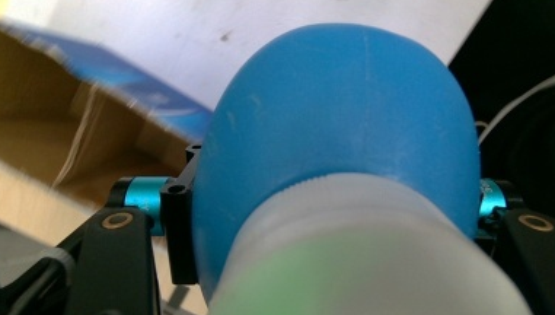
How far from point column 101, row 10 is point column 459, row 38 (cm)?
~44.4 cm
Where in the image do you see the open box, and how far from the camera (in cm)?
column 63, row 133, 34.6 cm
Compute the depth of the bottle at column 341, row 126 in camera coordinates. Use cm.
The bottle at column 341, row 126 sits about 8.2 cm away.
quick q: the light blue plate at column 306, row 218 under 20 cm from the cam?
I can't see the light blue plate here.
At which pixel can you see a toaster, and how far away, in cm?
There isn't a toaster in this view.
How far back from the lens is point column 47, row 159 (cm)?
Maybe 28.9 cm.
